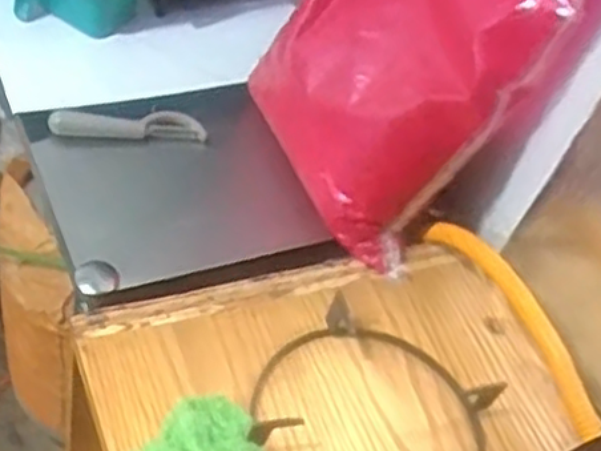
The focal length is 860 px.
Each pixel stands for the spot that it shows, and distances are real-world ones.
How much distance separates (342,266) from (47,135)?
331mm

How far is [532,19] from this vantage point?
0.678m

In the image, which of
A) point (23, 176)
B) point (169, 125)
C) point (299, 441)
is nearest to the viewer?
point (299, 441)

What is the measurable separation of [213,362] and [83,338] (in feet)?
0.366

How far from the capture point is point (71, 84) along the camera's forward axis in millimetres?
1020

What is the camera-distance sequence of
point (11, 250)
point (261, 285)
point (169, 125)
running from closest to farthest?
1. point (261, 285)
2. point (169, 125)
3. point (11, 250)

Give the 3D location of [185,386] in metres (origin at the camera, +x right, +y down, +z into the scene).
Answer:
(-0.097, 0.136, 0.719)

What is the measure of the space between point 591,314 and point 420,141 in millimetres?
199

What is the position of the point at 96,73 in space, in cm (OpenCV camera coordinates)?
(-24.3, -18.3, 100.8)

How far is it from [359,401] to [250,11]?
0.508 m

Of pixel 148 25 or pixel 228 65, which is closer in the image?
pixel 148 25

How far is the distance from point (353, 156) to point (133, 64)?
36.5 centimetres

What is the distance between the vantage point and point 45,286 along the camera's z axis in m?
1.040

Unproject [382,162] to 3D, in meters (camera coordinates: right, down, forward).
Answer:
(0.067, -0.053, 0.768)

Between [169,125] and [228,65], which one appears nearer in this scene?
[169,125]

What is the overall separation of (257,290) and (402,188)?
15.5 cm

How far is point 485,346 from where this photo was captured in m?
0.788

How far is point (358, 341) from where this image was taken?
2.475ft

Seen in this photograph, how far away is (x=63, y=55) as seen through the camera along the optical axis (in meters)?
0.968

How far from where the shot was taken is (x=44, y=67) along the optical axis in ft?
3.220

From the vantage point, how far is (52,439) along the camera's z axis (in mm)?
1433

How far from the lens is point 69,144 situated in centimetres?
87.0

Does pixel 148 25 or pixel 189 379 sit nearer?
pixel 189 379
